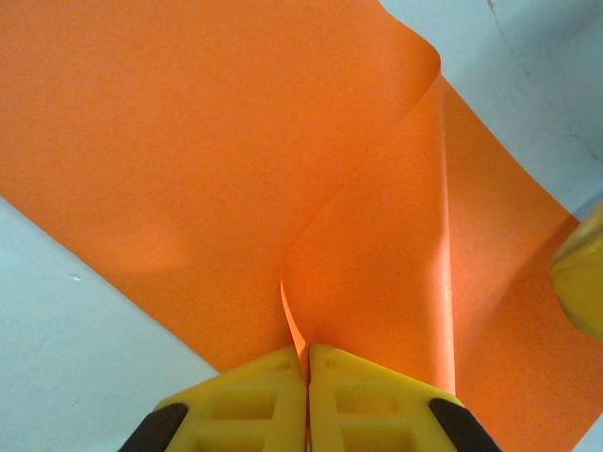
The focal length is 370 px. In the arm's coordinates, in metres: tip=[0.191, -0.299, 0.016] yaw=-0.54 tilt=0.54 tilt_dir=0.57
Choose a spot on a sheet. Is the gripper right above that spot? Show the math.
Sheet: pixel (236, 142)
Where the gripper would land: (306, 361)
Gap right in the picture ≈ -0.017 m
Gap up in the picture ≈ 0.056 m
Picture right, in the arm's axes = (cos(yaw), sin(yaw)) = (cos(-0.54), sin(-0.54)) = (0.858, -0.514)
Picture up, in the arm's axes = (-sin(yaw), cos(yaw)) = (0.514, 0.858)
Move = gap right * picture right + gap up * picture up = -0.017 * (0.858, -0.514) + 0.056 * (0.514, 0.858) = (0.014, 0.057) m
Goal = tip + move = (0.191, -0.299) + (0.014, 0.057) = (0.205, -0.242) m
Distance to move = sqrt(0.014^2 + 0.057^2) = 0.059 m
Lined up (within 0.02 m)? 0.059 >= 0.02, so no
